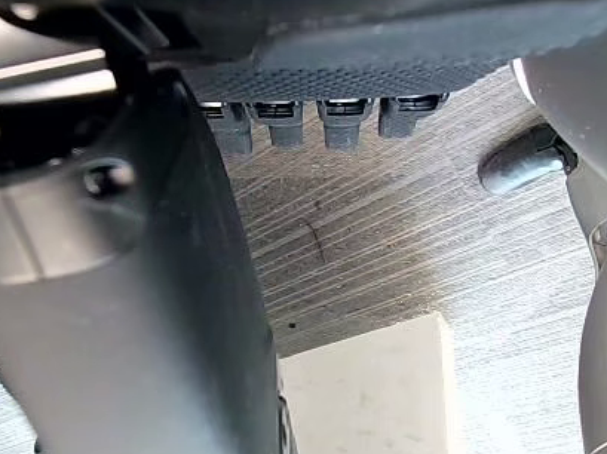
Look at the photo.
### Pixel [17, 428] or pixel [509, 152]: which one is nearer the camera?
Pixel [509, 152].

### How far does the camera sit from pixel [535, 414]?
95.9 cm.

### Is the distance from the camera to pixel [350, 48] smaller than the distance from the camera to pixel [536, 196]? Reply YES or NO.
YES.

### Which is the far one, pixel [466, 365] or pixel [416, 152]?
Pixel [466, 365].

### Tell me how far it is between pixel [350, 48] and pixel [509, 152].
67.6 cm.

